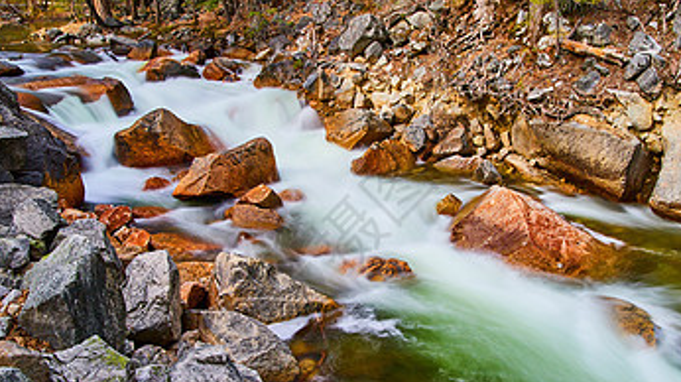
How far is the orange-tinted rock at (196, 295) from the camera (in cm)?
516.0
